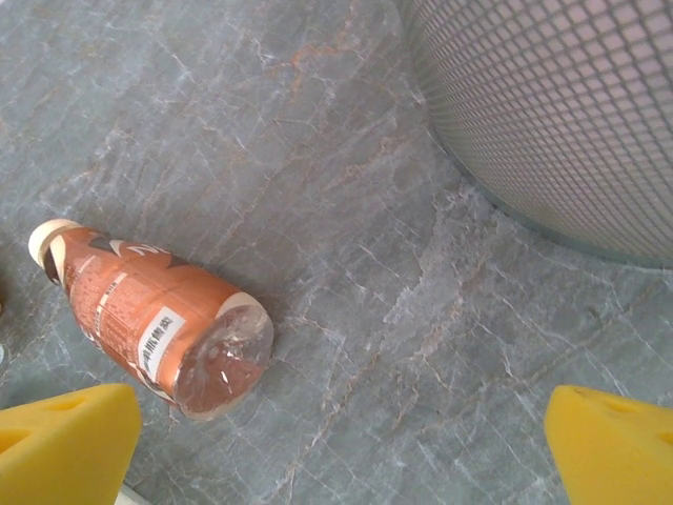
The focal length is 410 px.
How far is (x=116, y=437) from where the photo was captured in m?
0.09

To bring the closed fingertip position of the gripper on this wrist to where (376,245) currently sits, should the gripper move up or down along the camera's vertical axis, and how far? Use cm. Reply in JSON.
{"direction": "up", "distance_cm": 3.7}

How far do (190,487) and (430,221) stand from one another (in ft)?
0.60

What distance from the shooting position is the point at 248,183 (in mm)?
237

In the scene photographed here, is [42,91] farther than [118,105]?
Yes

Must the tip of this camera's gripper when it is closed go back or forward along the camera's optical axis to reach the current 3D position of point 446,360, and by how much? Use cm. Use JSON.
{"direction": "forward", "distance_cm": 9.0}

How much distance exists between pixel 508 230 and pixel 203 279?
0.455 feet

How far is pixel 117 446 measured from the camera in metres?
0.09

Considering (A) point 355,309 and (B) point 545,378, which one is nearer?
(B) point 545,378

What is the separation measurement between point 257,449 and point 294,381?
3.9 centimetres

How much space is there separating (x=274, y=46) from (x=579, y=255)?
0.21 m

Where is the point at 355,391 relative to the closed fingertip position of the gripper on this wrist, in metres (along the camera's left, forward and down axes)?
(-0.007, 0.100, 0.032)

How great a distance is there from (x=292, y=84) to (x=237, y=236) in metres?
0.10

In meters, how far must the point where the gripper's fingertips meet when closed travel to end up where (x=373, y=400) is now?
0.10

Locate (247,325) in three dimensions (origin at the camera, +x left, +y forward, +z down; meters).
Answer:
(0.041, 0.179, 0.033)

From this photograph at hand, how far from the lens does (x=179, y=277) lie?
17.9 centimetres

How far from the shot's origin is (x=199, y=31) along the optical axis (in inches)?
10.89

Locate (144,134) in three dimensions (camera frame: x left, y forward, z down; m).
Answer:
(0.131, 0.272, -0.076)

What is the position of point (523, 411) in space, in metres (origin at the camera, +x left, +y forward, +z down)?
(-0.076, 0.170, 0.068)

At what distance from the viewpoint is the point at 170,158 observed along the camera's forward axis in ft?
0.85

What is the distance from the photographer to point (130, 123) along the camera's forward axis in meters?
0.28

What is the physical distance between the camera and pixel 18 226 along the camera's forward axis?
0.960 ft

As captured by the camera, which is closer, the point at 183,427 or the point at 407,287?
the point at 407,287

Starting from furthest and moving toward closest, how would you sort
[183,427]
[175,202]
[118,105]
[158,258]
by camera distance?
[118,105] → [175,202] → [183,427] → [158,258]

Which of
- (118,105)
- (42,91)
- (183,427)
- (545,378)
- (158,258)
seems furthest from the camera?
(42,91)

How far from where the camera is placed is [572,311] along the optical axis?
17.2 cm

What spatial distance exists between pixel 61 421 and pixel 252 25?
258 millimetres
